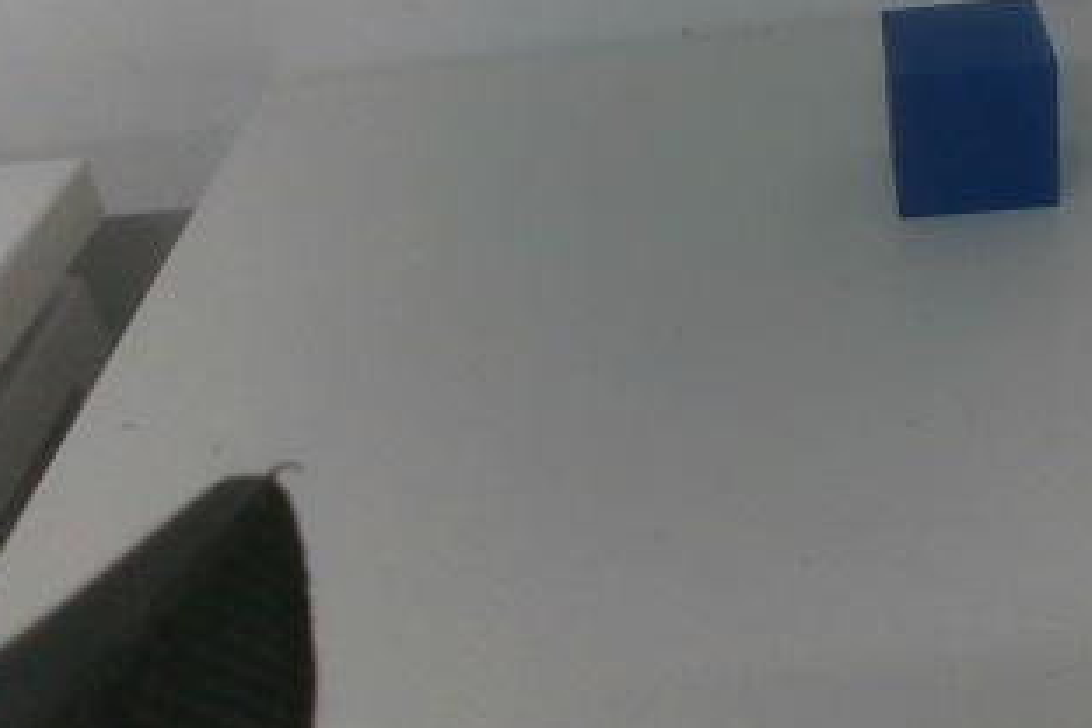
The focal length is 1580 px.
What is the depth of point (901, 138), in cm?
49.9
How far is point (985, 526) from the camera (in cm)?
39.1
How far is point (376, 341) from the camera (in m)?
0.493
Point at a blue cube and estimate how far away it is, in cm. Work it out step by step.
Position in the image: (971, 110)
Edges: (967, 5), (982, 211)
Apparent size = √((982 - 967)² + (211 - 5)²) = 207 px
Real size ≈ 6.7 cm
Depth = focal length × real size / apparent size = 1580 × 6.7 / 207 = 51.1 cm
